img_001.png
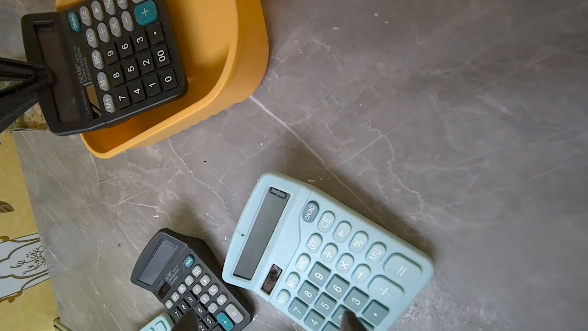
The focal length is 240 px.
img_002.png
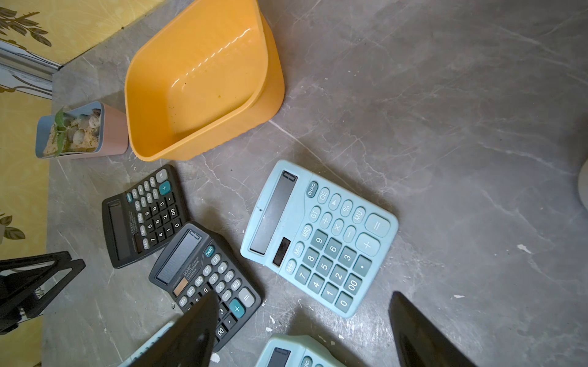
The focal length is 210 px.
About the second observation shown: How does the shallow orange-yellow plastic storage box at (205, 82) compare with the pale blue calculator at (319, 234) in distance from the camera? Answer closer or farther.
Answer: farther
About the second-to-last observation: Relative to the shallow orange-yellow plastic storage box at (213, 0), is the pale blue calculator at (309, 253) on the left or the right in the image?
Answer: right
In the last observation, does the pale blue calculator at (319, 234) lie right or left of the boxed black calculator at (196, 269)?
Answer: right
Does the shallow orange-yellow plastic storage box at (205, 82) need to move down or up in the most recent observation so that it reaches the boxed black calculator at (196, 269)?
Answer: down
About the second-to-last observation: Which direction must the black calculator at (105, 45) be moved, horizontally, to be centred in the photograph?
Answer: right
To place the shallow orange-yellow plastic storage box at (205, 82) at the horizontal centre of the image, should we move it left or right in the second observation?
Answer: right
